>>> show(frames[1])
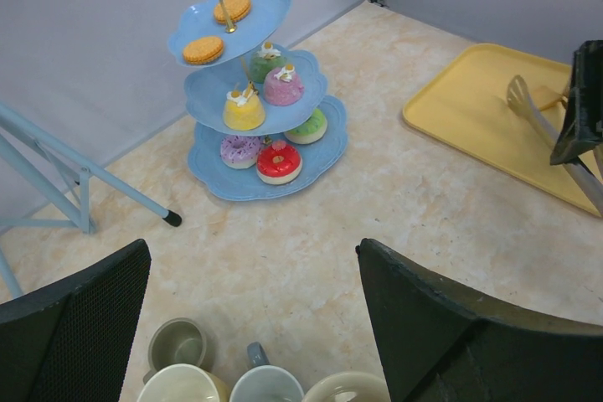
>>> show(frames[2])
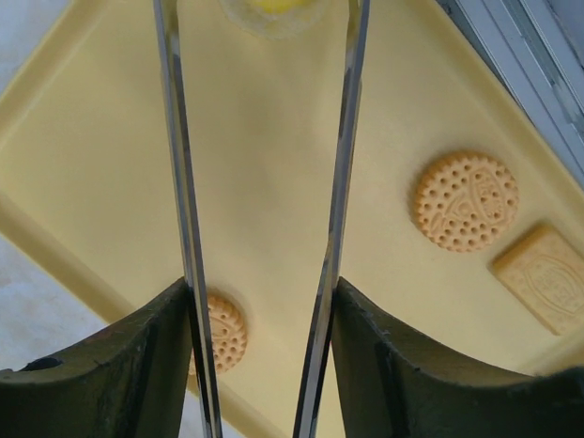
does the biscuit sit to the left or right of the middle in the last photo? right
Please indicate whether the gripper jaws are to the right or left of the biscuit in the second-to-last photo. right
